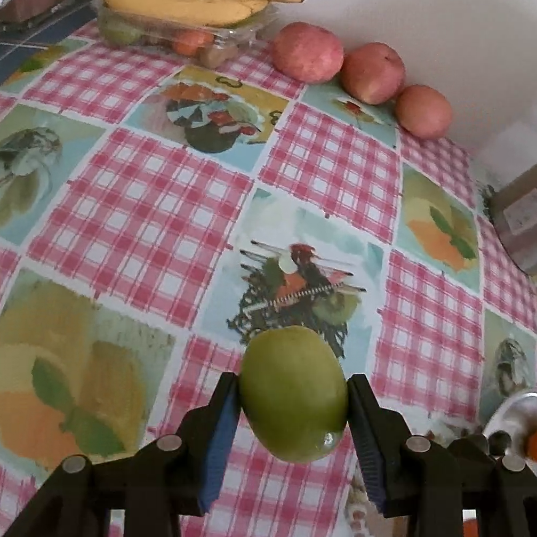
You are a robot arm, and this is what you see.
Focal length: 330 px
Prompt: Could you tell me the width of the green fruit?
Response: 3.5 cm

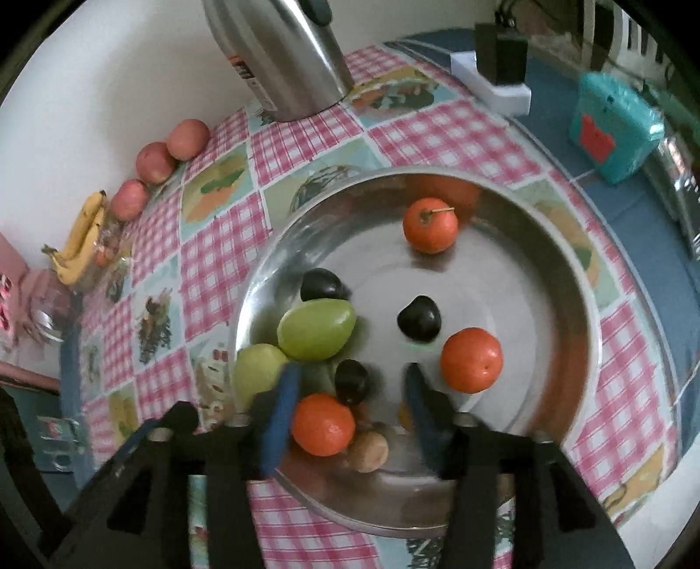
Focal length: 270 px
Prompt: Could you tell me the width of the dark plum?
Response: 2.1 cm

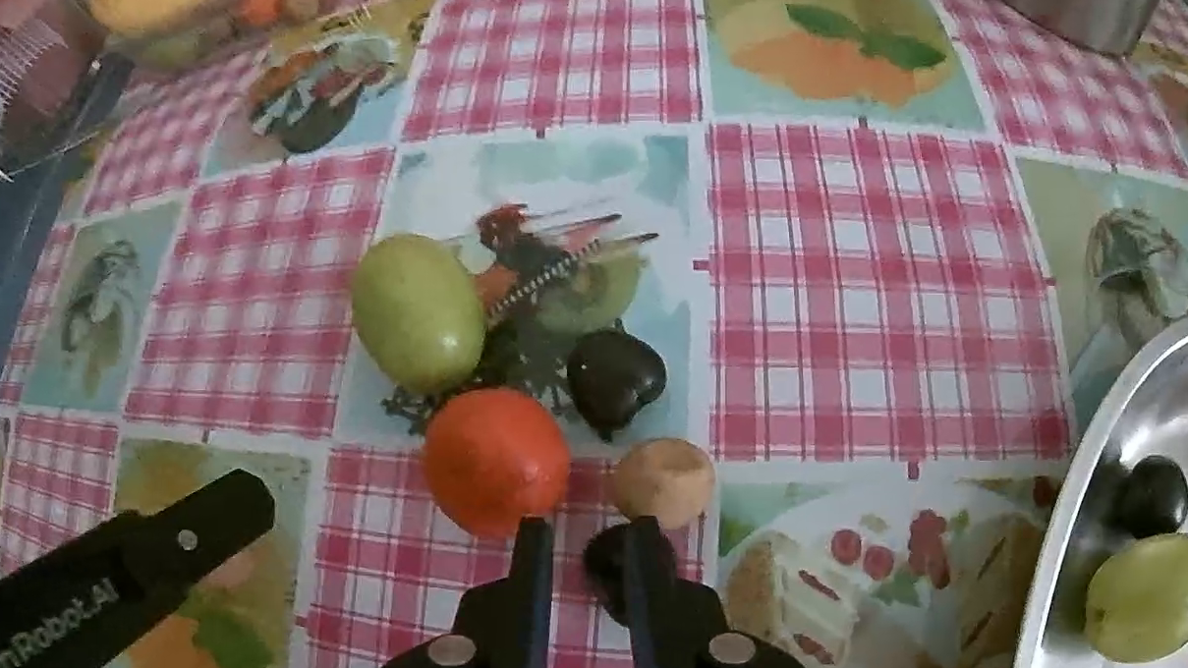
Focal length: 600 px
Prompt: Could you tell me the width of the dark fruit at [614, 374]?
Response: 2.6 cm

